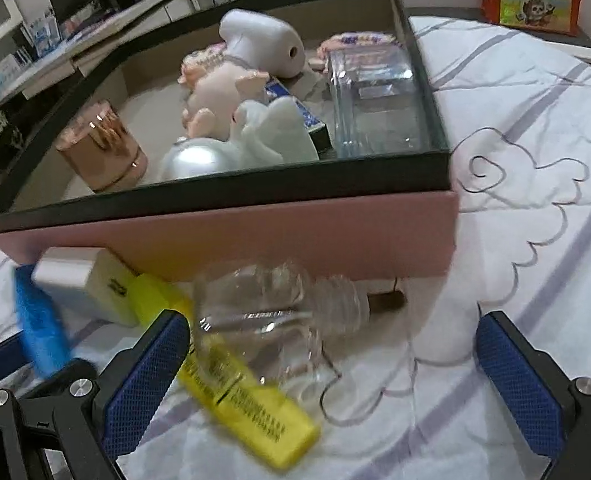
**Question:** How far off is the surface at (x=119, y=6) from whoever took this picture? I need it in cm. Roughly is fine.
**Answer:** The surface at (x=119, y=6) sits 93 cm from the camera.

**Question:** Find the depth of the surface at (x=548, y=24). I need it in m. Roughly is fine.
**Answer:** The estimated depth of the surface at (x=548, y=24) from the camera is 0.69 m.

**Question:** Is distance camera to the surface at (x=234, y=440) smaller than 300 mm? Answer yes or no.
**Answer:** yes

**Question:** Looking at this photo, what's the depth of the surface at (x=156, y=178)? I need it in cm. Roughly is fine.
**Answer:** The camera sees the surface at (x=156, y=178) at a depth of 20 cm.

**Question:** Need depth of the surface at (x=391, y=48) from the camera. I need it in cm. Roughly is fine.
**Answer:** From where the picture was taken, the surface at (x=391, y=48) is about 12 cm away.

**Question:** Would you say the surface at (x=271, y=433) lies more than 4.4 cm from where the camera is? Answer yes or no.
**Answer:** yes

